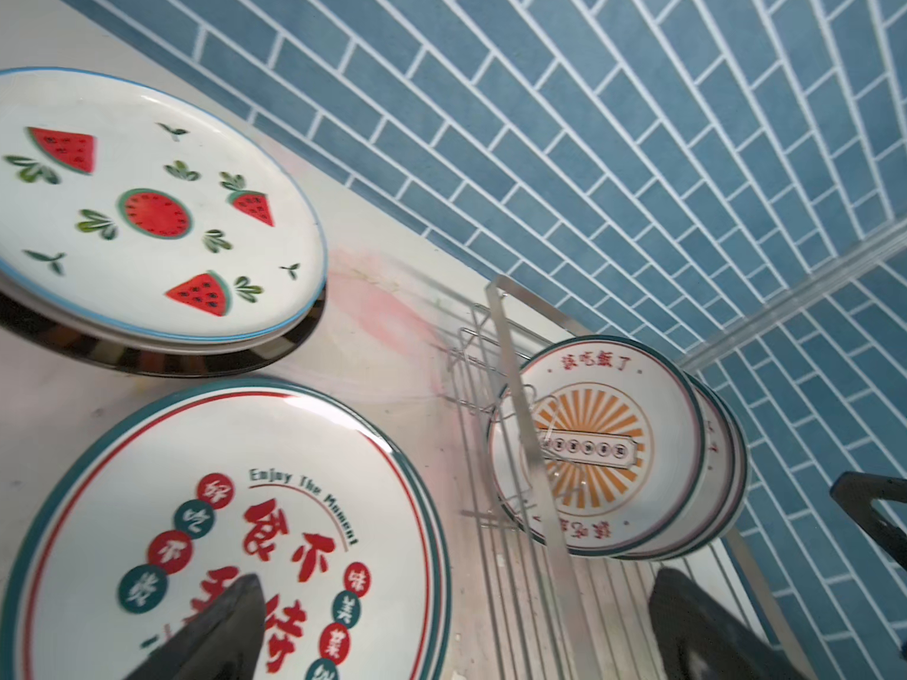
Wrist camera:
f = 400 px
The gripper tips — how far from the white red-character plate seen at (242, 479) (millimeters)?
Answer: About 181 mm from the white red-character plate seen at (242, 479).
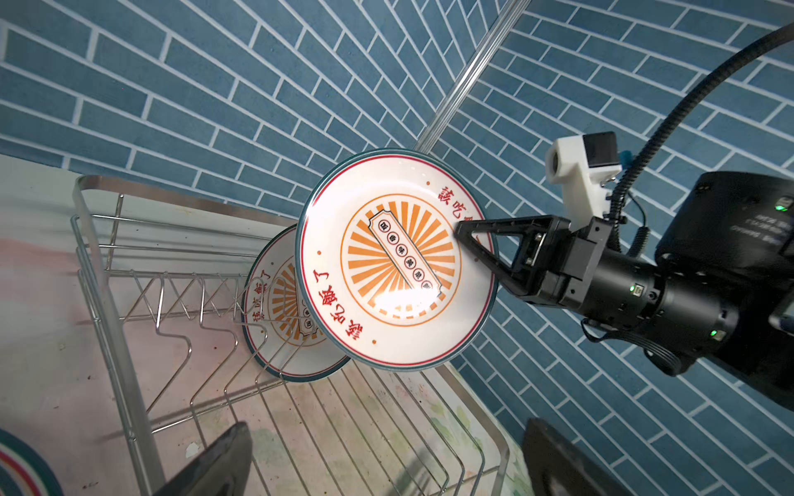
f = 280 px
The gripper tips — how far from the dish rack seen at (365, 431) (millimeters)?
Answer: About 304 mm from the dish rack seen at (365, 431).
